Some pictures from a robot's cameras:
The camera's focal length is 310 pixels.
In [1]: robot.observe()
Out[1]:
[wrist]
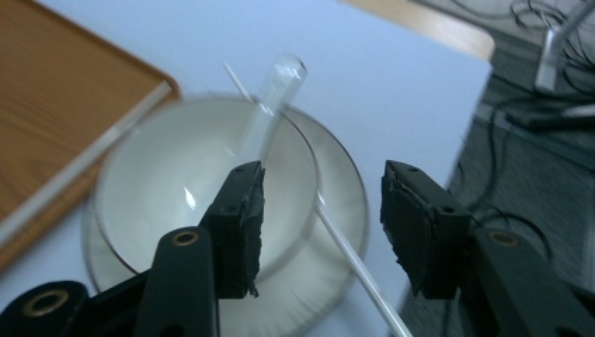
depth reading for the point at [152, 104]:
26.8 centimeters
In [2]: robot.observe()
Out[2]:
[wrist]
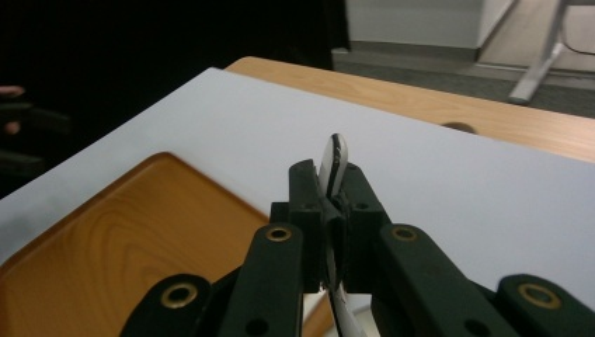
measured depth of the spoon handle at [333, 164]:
9.0 centimeters
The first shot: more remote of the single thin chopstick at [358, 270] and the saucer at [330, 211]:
the saucer
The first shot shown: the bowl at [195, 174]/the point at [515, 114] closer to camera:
the bowl at [195, 174]
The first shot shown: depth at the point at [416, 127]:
29.1 centimeters
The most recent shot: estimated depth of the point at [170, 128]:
54.7 centimeters
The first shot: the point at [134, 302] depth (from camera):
6.3 centimeters
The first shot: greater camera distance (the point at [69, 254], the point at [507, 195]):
the point at [507, 195]
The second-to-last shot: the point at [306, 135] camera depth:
24.6 centimeters
